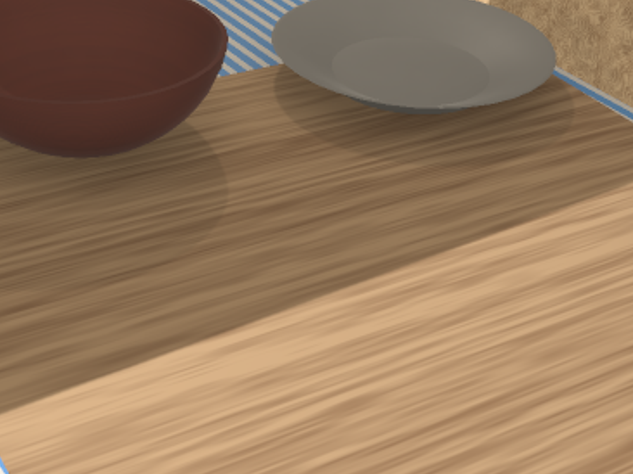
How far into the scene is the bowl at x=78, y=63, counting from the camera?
The camera is 684 mm from the bowl at x=78, y=63.
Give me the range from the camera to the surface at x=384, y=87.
It's 700 mm away.
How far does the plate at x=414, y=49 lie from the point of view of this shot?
Maybe 747 mm.
